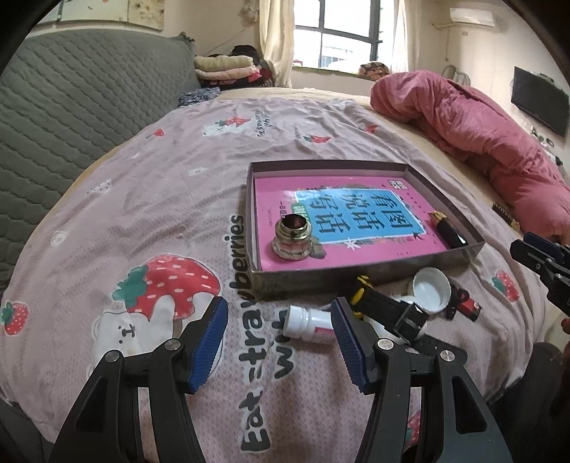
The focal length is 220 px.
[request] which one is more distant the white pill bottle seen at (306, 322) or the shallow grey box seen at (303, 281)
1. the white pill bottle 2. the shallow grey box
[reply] 2
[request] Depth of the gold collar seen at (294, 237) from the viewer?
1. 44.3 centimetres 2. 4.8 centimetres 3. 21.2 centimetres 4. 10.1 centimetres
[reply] 3
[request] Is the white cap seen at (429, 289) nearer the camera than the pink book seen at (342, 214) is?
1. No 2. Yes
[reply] 2
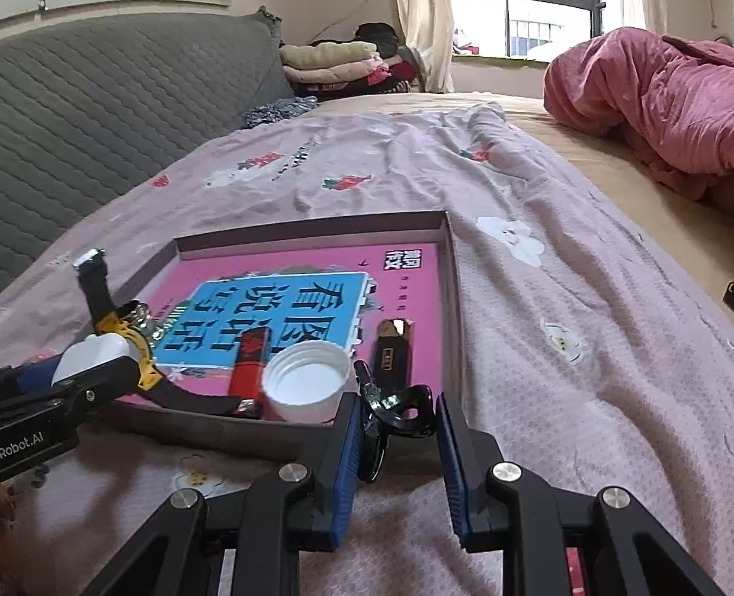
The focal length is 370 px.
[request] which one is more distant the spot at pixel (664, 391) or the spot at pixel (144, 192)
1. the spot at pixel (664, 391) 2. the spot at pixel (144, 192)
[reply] 2
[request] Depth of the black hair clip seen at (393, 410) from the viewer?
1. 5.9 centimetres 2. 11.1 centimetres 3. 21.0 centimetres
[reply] 2
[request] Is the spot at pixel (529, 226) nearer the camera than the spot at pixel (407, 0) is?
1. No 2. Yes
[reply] 2
